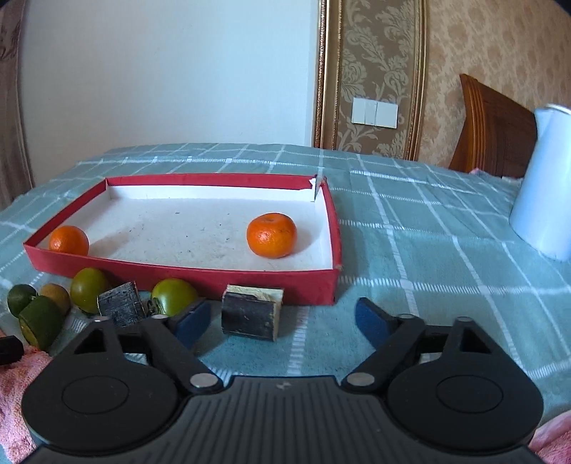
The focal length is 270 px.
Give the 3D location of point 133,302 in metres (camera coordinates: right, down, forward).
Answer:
(-0.095, 0.041, 0.147)

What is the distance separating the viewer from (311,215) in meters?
0.314

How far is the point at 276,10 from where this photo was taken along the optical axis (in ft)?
2.151

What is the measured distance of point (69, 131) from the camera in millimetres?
739

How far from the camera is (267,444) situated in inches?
1.52

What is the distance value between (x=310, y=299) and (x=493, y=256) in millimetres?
251

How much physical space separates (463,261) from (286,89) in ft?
2.623

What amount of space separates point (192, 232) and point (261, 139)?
0.709 metres

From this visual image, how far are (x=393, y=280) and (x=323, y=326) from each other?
85 mm

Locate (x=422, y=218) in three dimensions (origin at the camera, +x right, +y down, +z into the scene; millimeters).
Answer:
(191, -28, 333)

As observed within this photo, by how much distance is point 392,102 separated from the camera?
78.5 centimetres

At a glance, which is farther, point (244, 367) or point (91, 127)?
point (91, 127)

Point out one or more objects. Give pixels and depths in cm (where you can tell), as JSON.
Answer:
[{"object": "wooden headboard", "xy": [496, 129], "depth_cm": 80.0}, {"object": "shallow red box", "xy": [200, 276], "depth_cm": 17.5}, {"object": "white kettle", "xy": [546, 186]}]

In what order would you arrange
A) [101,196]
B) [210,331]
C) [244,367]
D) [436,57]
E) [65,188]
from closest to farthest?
[244,367], [210,331], [101,196], [65,188], [436,57]

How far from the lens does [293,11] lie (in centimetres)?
66.3

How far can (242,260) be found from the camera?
239 millimetres

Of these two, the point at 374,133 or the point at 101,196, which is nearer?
the point at 101,196

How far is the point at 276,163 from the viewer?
1.621ft
